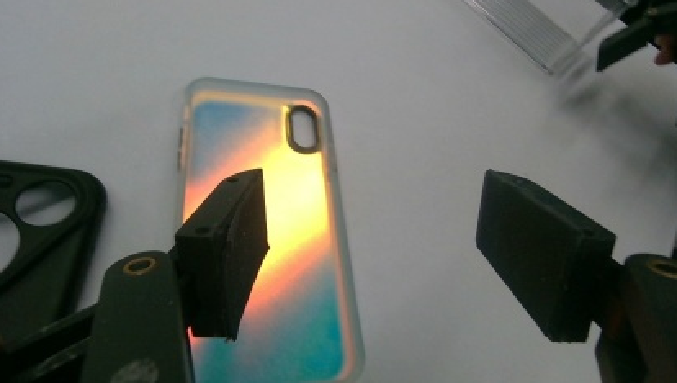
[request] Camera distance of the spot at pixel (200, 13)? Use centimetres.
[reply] 21.3
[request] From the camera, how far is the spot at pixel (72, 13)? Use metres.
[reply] 0.182
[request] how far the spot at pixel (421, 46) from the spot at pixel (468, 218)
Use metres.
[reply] 0.143
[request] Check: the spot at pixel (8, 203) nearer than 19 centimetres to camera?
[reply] Yes.
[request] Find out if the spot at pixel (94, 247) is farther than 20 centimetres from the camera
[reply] No.
